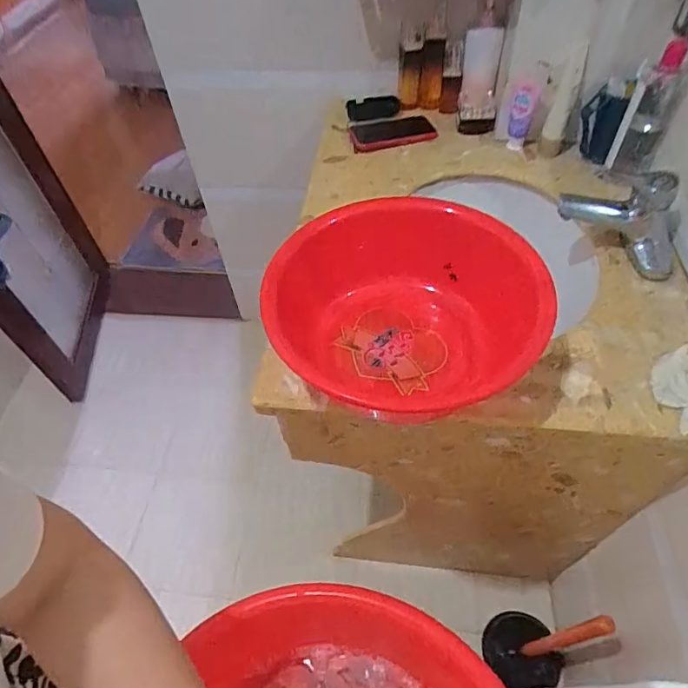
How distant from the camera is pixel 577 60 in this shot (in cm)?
84.2

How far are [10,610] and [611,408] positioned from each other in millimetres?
601

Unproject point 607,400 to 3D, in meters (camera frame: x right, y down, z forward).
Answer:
(0.313, 0.068, 0.586)

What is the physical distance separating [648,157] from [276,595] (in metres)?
0.905

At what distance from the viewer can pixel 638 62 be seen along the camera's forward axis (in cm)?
85.1

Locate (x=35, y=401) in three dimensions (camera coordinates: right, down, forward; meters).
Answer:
(-1.003, 0.188, 1.552)

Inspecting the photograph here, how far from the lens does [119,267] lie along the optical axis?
214.7cm

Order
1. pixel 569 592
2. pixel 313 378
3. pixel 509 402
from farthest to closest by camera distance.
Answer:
pixel 569 592 > pixel 509 402 > pixel 313 378

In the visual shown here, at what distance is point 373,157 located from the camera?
0.952 m

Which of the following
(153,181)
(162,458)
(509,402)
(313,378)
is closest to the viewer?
(313,378)

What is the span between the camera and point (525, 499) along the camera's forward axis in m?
0.813

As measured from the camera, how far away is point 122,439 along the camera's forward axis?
1546 mm

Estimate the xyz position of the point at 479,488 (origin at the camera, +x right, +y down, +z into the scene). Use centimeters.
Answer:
(21.9, 23.6, 79.9)

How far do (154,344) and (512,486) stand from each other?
137.5 centimetres

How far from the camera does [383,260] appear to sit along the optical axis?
0.697 meters

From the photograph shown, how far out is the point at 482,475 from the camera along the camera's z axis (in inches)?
29.81

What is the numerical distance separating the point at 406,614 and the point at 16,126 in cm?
180.2

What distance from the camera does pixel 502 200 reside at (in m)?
0.928

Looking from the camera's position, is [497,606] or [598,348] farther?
[497,606]

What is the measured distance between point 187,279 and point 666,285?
5.751 ft

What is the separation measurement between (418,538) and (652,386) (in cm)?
62.4

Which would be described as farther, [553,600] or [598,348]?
[553,600]

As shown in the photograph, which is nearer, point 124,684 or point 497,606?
point 124,684
